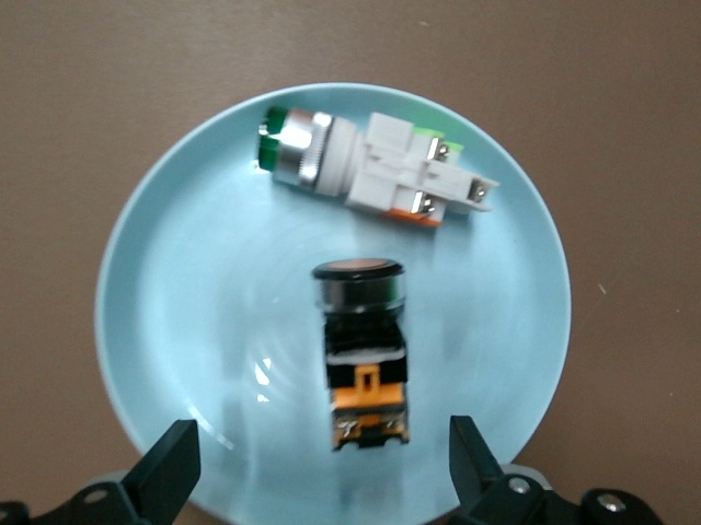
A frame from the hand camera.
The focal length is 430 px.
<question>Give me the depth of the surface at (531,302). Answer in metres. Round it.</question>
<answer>It's roughly 0.18 metres from the lens.</answer>
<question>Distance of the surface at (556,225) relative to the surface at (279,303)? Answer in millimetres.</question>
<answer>About 125 millimetres apart.</answer>
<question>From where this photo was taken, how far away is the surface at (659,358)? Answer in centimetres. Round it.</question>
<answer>It's roughly 20 centimetres from the lens.</answer>
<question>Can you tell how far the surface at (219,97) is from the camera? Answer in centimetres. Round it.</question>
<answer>The depth is 17 centimetres.</answer>
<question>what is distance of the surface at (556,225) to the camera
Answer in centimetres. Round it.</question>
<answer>The surface at (556,225) sits about 19 centimetres away.</answer>
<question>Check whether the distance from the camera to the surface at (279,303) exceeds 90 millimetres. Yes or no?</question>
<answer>Yes</answer>
